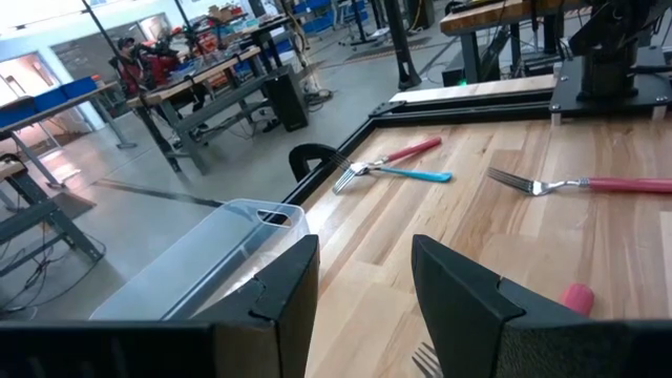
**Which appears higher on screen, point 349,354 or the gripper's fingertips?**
The gripper's fingertips

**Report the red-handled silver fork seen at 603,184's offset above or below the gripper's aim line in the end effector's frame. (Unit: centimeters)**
down 5.6

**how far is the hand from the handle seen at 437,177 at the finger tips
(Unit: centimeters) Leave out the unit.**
37.3

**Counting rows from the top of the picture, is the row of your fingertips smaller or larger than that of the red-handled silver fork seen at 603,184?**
Larger

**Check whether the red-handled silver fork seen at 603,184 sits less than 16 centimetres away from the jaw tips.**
Nope

